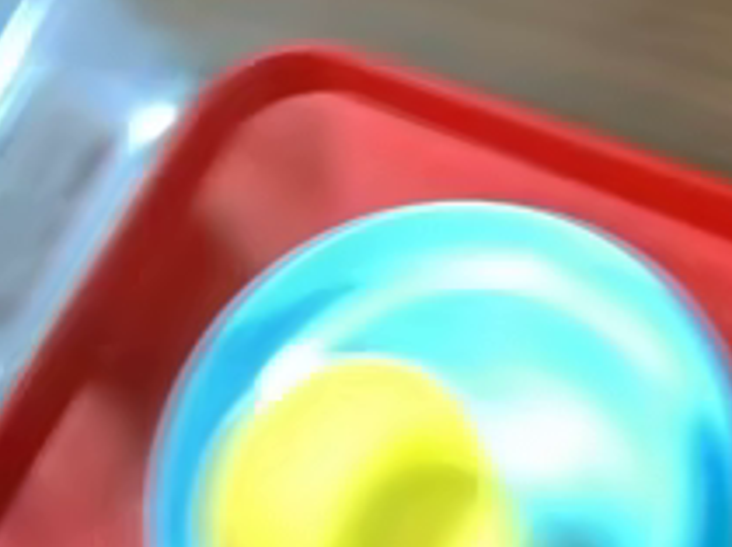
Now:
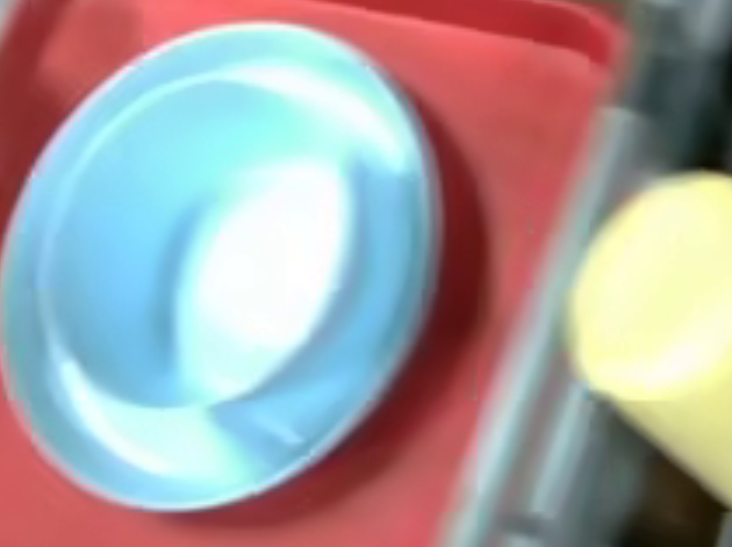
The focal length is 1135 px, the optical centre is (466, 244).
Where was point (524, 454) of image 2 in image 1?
out of view
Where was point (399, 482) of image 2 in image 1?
out of view
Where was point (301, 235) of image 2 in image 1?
[549, 473]
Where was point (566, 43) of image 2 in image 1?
out of view
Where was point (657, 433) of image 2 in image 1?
out of view
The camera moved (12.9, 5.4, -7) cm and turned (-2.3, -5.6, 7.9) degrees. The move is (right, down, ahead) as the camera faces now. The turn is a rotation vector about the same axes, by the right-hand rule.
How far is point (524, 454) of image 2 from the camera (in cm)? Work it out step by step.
Match in image 1: out of view, so can't triangulate
Depth ≈ 27.5 cm
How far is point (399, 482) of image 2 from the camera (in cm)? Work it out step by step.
Match in image 1: out of view, so can't triangulate
Depth ≈ 38.0 cm
